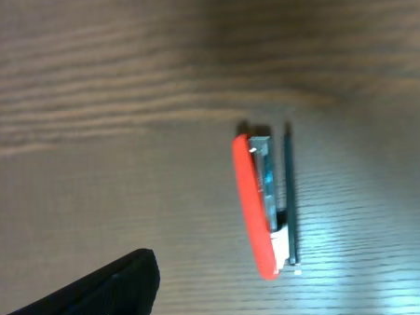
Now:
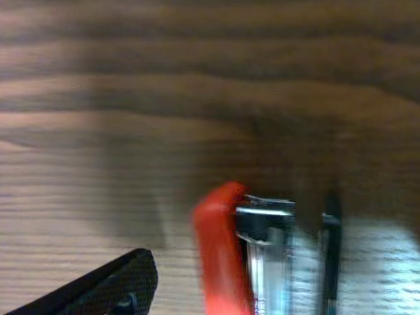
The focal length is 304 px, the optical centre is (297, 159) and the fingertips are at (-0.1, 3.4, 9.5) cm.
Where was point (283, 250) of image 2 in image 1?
[267, 153]
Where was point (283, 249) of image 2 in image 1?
[267, 152]
